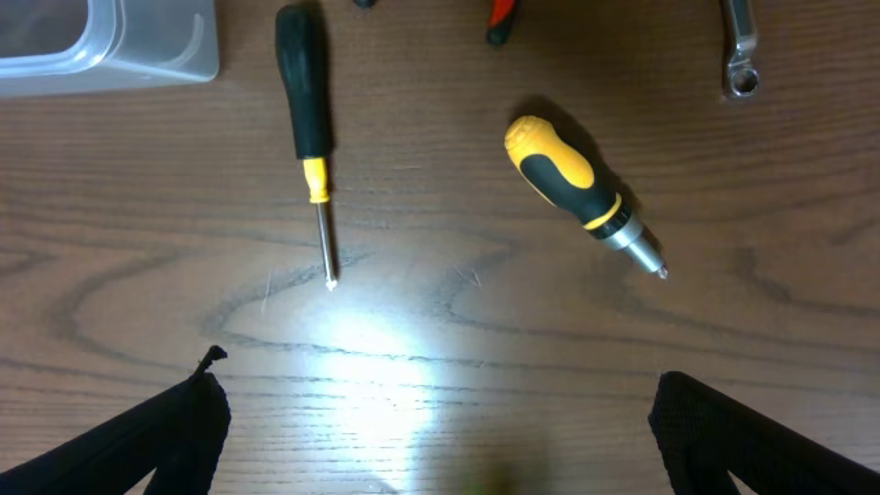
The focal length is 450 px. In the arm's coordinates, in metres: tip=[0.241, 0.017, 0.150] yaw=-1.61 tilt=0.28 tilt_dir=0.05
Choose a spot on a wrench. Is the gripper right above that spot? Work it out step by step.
Wrench: pixel (740, 73)
Where the gripper would land: (444, 263)
Gap right in the image ≈ 0.151 m
Gap up in the image ≈ 0.102 m
Image right, in the arm's axes = (cos(yaw), sin(yaw)) = (cos(-1.61), sin(-1.61)) = (-0.039, -0.999)
Image up, in the arm's axes = (-sin(yaw), cos(yaw)) = (0.999, -0.039)
Move = gap right · image right + gap up · image up = 0.151 · (-0.039, -0.999) + 0.102 · (0.999, -0.039) = (0.096, -0.155) m
New position = tip + move = (0.241, 0.017) + (0.096, -0.155) = (0.337, -0.138) m
Distance to move = √(0.096² + (-0.155)²) = 0.182 m
Lined up (within 0.02 m)? 0.182 ≥ 0.02, so no
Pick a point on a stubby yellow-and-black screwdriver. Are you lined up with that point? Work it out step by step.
Stubby yellow-and-black screwdriver: pixel (554, 167)
Where the gripper would land: (444, 263)
Gap right in the image ≈ 0.053 m
Gap up in the image ≈ 0.054 m
Image right, in the arm's axes = (cos(yaw), sin(yaw)) = (cos(-1.61), sin(-1.61)) = (-0.039, -0.999)
Image up, in the arm's axes = (-sin(yaw), cos(yaw)) = (0.999, -0.039)
Move = gap right · image right + gap up · image up = 0.053 · (-0.039, -0.999) + 0.054 · (0.999, -0.039) = (0.052, -0.055) m
New position = tip + move = (0.241, 0.017) + (0.052, -0.055) = (0.293, -0.038) m
Distance to move = √(0.052² + (-0.055)²) = 0.076 m
Lined up (within 0.02 m)? 0.076 ≥ 0.02, so no
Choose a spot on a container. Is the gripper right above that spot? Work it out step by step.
Container: pixel (80, 46)
Where the gripper would land: (444, 263)
Gap right in the image ≈ -0.122 m
Gap up in the image ≈ 0.092 m
Image right, in the arm's axes = (cos(yaw), sin(yaw)) = (cos(-1.61), sin(-1.61)) = (-0.039, -0.999)
Image up, in the arm's axes = (-sin(yaw), cos(yaw)) = (0.999, -0.039)
Move = gap right · image right + gap up · image up = -0.122 · (-0.039, -0.999) + 0.092 · (0.999, -0.039) = (0.097, 0.118) m
New position = tip + move = (0.241, 0.017) + (0.097, 0.118) = (0.338, 0.135) m
Distance to move = √(0.097² + 0.118²) = 0.153 m
Lined up (within 0.02 m)? 0.153 ≥ 0.02, so no
